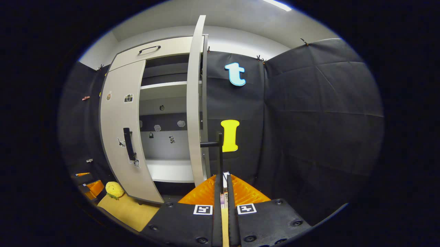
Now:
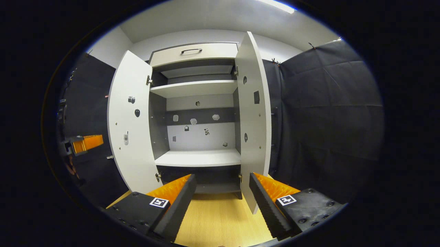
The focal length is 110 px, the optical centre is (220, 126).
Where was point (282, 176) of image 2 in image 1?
[261, 185]
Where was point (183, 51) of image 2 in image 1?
[141, 50]
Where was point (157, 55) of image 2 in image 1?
[120, 56]
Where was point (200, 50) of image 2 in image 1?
[158, 47]
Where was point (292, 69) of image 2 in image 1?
[279, 67]
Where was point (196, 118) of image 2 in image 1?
[160, 124]
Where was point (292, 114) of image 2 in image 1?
[274, 119]
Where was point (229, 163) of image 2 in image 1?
[188, 180]
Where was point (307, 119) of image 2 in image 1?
[292, 125]
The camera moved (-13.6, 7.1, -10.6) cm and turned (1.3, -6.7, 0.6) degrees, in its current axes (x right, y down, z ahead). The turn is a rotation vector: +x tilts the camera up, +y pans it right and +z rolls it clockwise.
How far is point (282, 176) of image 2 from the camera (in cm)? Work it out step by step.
Match in image 1: (261, 185)
Lens distortion: too large to triangulate
Depth by eye ≈ 100.9 cm
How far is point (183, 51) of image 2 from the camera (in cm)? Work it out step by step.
Match in image 1: (141, 50)
Lens distortion: too large to triangulate
Depth by eye ≈ 45.4 cm
